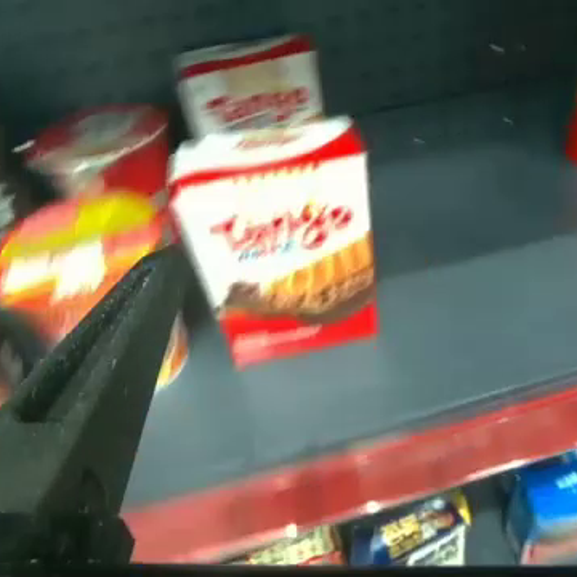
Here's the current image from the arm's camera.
1. Does a 6 cm opening suffice to grasp the waffle box at column 268, row 185 across its width? Reply YES or NO.
NO.
2. Could you estimate how far the waffle box at column 268, row 185 is from the camera? Answer in cm.
Roughly 26.5 cm from the viewpoint.
